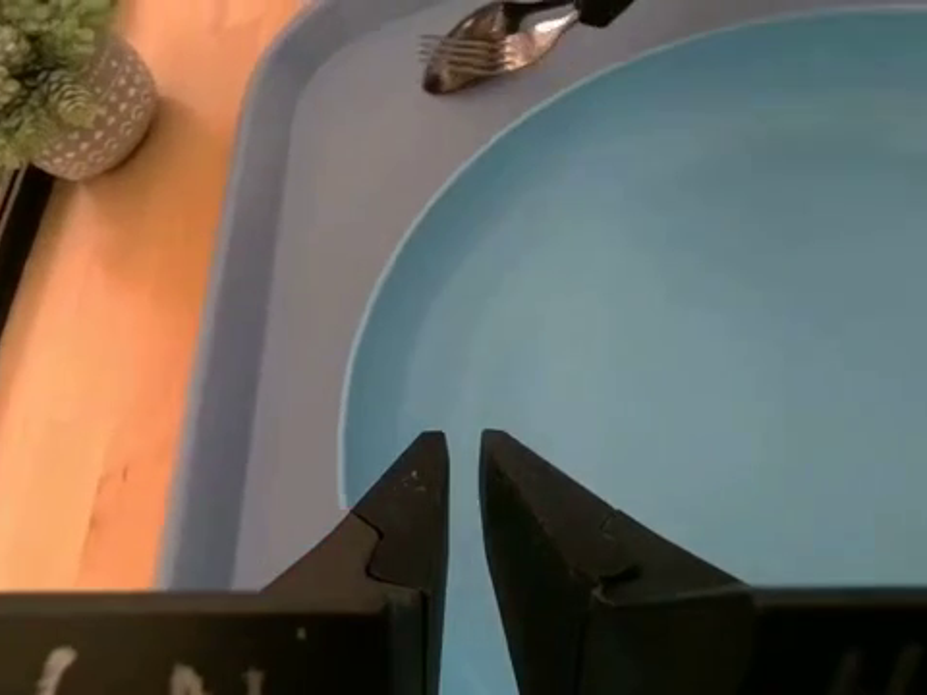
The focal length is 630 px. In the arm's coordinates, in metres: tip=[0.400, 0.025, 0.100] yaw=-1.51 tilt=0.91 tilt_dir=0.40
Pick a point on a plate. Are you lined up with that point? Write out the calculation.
Plate: at (702, 292)
Going straight down, the gripper lands at: (581, 558)
Error right in the image ≈ 0.050 m
Error up in the image ≈ 0.080 m
Image right, in the arm's axes = (cos(yaw), sin(yaw)) = (cos(-1.51), sin(-1.51)) = (0.061, -0.998)
Image up, in the arm's axes = (-sin(yaw), cos(yaw)) = (0.998, 0.061)
Move = error right × image right + error up × image up = 0.050 × (0.061, -0.998) + 0.080 × (0.998, 0.061) = (0.083, -0.045) m
New position = tip + move = (0.400, 0.025) + (0.083, -0.045) = (0.483, -0.020) m
Length of the move = √(0.083² + (-0.045)²) = 0.094 m
Lined up (within 0.02 m)? 0.094 ≥ 0.02, so no
